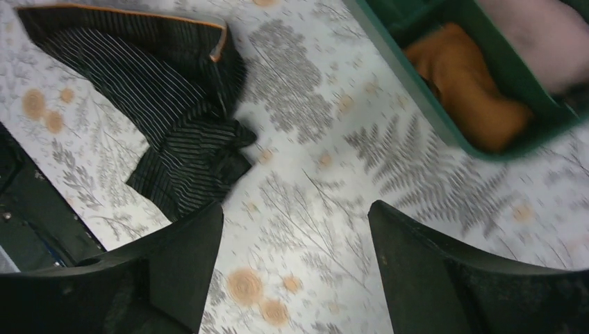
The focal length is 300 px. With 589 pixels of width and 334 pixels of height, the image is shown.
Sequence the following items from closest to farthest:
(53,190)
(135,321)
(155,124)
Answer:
(135,321) < (155,124) < (53,190)

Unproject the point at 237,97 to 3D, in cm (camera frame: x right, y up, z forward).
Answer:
(-6.3, 7.7, 31.7)

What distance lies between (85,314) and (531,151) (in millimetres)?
230

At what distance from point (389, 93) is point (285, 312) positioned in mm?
246

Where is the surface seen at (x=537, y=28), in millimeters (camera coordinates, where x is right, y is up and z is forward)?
(165, 97, 203)

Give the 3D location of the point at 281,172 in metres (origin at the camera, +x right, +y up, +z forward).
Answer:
(-0.016, -0.002, 0.310)

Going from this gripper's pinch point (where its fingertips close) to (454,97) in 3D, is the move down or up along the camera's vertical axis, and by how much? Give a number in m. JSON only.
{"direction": "up", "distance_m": 0.071}

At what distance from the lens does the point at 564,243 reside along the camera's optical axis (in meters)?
0.254

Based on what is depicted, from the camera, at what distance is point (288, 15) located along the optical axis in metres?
0.301

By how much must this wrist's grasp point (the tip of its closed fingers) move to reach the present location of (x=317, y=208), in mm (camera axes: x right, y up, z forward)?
(21, -20, 154)

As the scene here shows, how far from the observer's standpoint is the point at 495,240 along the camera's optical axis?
266 millimetres

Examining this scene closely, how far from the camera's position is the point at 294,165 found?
1.005 ft

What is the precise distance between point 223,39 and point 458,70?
7.81 inches

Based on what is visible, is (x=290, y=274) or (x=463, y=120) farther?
(x=290, y=274)

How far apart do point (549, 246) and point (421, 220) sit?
0.349 ft

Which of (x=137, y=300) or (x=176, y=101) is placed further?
(x=176, y=101)

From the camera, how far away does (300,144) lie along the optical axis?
304mm

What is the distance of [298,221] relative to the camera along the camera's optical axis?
0.309 m

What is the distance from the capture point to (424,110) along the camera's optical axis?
0.852ft

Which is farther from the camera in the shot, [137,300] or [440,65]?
[440,65]

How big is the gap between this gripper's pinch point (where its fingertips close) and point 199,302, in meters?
0.060

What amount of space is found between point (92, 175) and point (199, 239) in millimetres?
334

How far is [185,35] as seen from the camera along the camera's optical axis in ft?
1.030

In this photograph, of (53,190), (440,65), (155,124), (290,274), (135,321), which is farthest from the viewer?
(53,190)

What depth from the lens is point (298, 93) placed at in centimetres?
30.2

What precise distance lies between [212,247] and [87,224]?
1.088 feet

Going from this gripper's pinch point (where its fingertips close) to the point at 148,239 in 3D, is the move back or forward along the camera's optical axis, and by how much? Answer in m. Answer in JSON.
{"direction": "back", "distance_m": 0.054}
